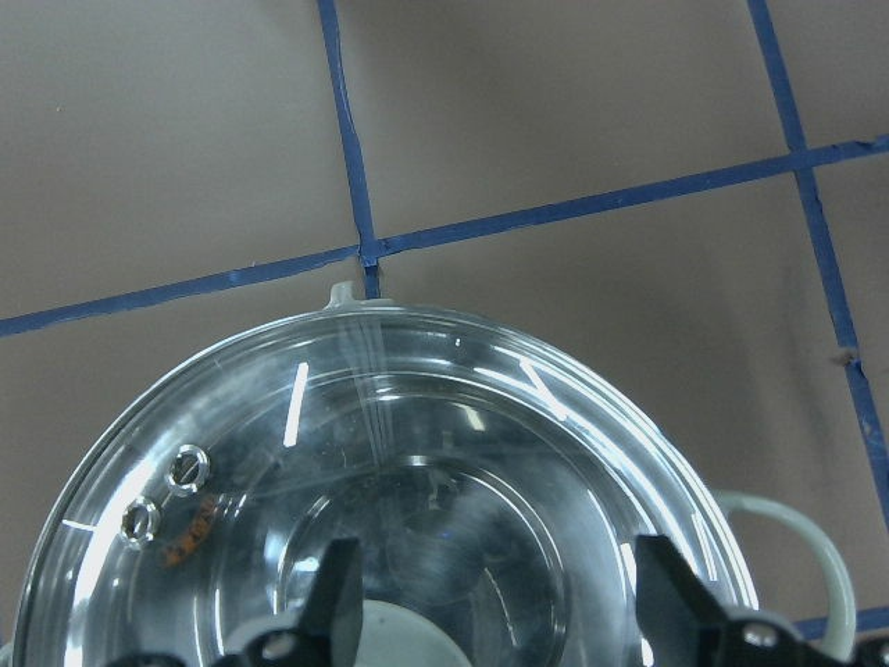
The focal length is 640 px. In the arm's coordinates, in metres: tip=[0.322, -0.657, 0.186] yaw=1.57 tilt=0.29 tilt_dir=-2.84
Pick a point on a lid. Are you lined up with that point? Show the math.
Lid: at (492, 473)
Going straight down, the gripper lands at: (502, 515)
Gap right in the picture: about -0.003 m
Gap up in the picture: about 0.019 m
Picture right, in the arm's axes = (cos(yaw), sin(yaw)) = (cos(1.57), sin(1.57)) = (0.001, 1.000)
Picture up, in the arm's axes = (-sin(yaw), cos(yaw)) = (-1.000, 0.001)
Move = gap right * picture right + gap up * picture up = -0.003 * (0.001, 1.000) + 0.019 * (-1.000, 0.001) = (-0.019, -0.003) m
New position = tip + move = (0.322, -0.657) + (-0.019, -0.003) = (0.303, -0.660) m
Distance to move = sqrt((-0.019)^2 + (-0.003)^2) = 0.019 m
Lined up (within 0.02 m)? 0.019 < 0.02, so yes
